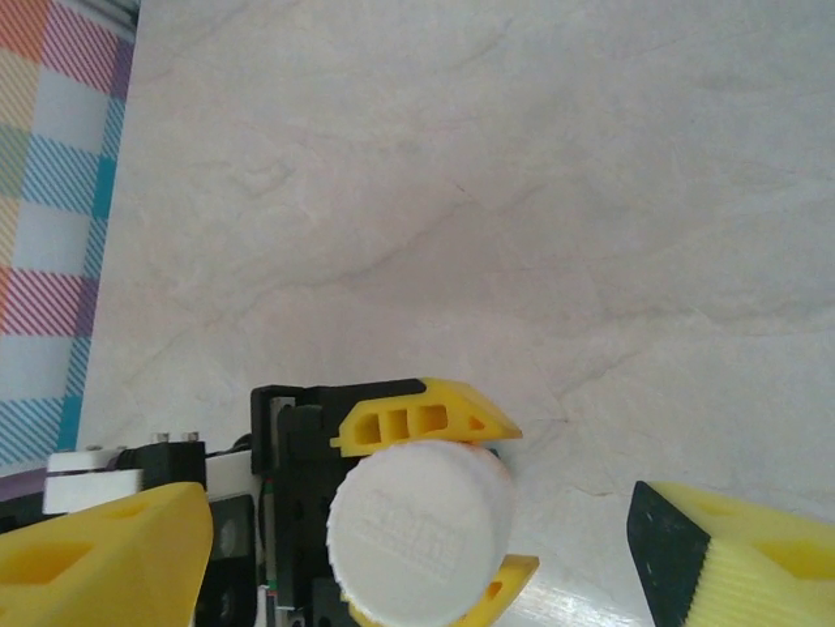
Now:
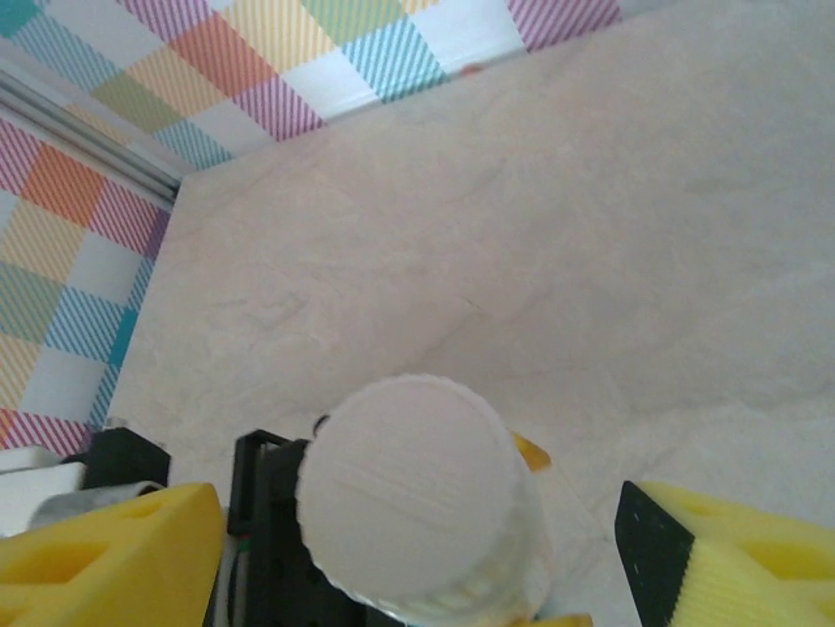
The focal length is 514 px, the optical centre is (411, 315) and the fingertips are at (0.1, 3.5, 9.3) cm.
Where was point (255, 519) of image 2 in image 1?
[275, 469]
